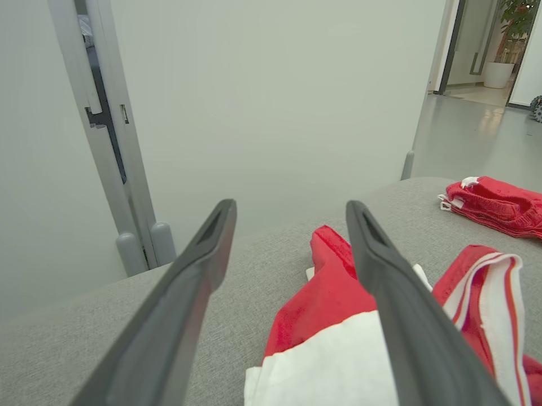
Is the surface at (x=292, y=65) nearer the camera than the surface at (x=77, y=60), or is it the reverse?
surface at (x=77, y=60)
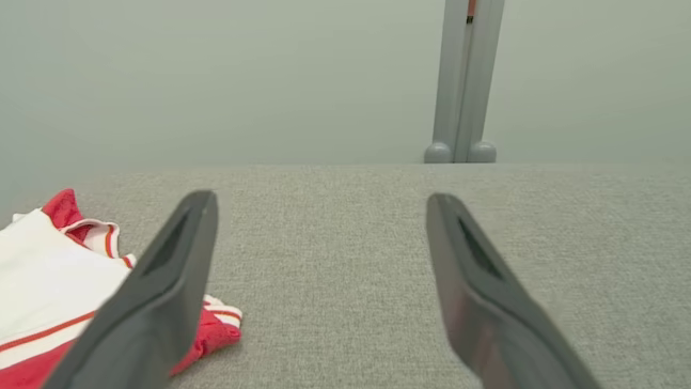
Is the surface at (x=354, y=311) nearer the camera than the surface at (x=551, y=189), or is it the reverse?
surface at (x=354, y=311)
